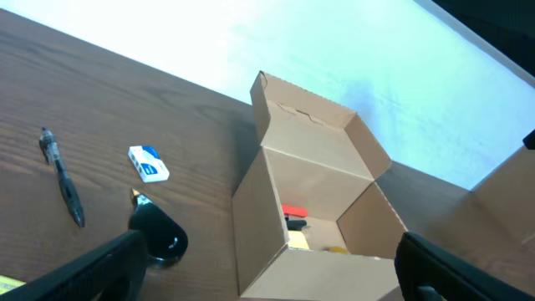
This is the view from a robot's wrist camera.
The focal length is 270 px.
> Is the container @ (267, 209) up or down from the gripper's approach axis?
Down.
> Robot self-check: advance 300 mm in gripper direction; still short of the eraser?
No.
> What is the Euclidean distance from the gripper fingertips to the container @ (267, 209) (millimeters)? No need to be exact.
181 mm.
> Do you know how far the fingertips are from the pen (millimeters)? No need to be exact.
272 mm.
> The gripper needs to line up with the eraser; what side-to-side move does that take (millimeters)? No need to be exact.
148 mm left.
